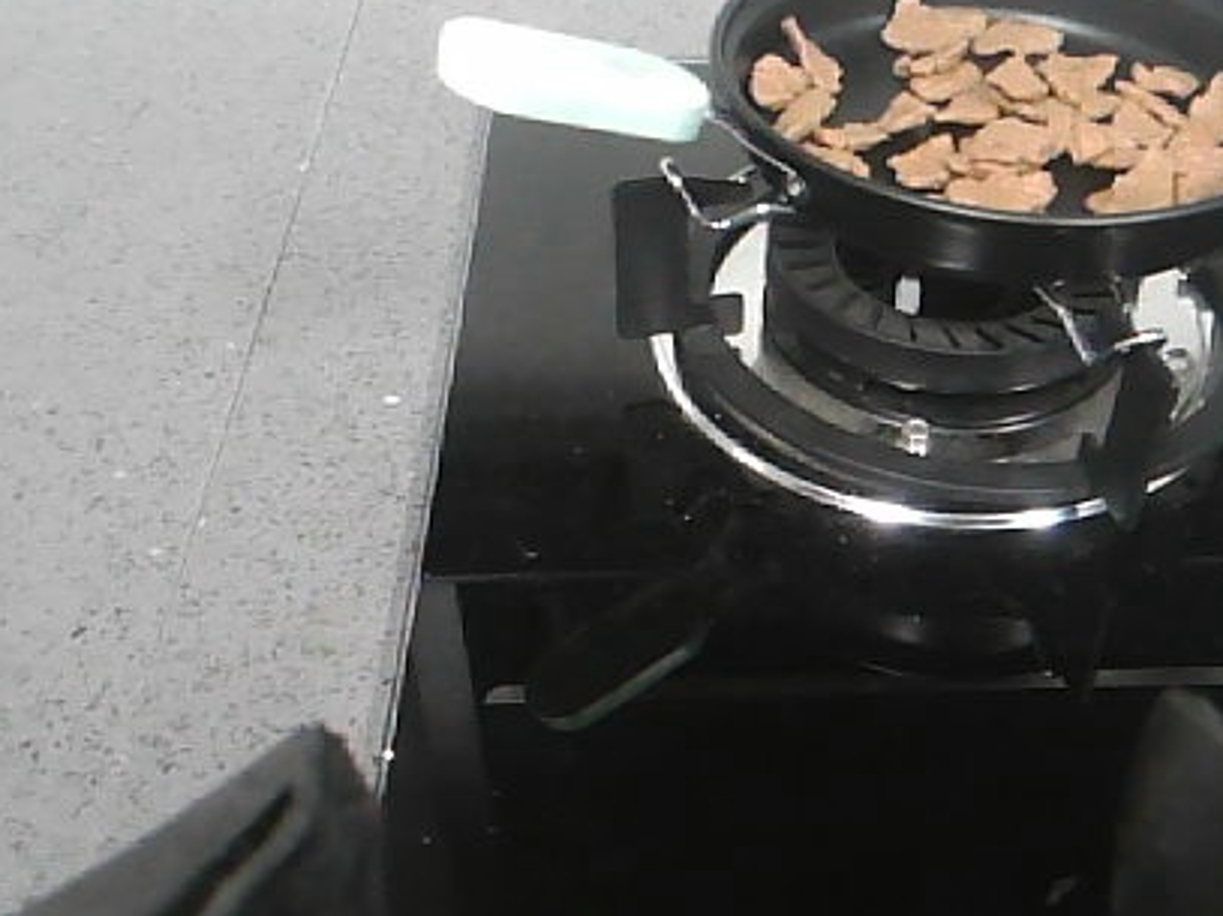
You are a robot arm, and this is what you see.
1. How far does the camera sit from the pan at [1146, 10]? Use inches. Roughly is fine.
Looks like 18 inches.
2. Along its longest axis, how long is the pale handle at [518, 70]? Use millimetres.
Probably 62 millimetres.
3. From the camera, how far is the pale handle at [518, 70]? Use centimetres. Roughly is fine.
About 32 centimetres.
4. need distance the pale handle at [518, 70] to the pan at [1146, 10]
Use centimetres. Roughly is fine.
That's roughly 22 centimetres.
